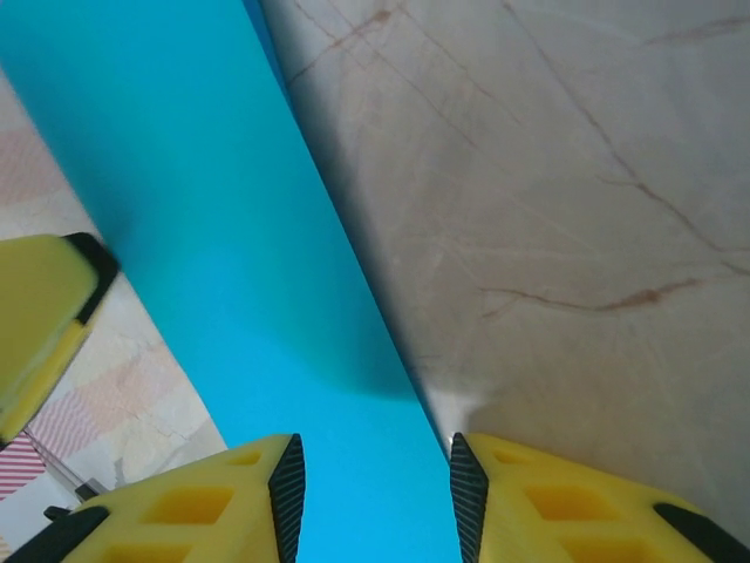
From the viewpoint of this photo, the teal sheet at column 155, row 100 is 0.10 metres away.
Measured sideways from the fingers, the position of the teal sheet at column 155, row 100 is 0.05 metres left.
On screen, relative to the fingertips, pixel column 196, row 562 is lower.
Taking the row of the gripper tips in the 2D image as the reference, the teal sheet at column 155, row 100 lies above it.
